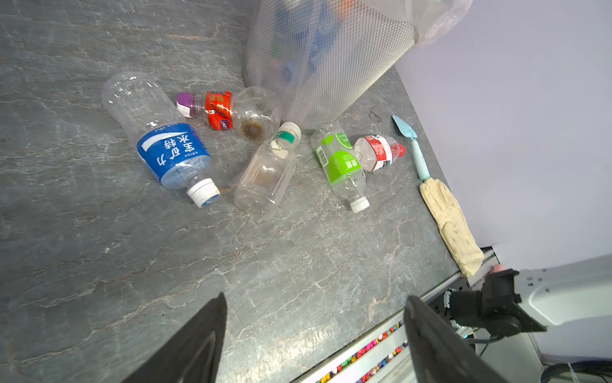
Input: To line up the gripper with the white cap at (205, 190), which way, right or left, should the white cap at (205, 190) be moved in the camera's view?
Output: right
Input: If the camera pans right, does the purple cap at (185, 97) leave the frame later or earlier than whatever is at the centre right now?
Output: earlier
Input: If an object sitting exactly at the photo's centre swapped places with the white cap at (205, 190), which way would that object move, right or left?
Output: left
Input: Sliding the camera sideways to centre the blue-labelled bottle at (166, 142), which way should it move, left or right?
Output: left
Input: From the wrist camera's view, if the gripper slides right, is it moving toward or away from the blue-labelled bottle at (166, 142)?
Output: away from
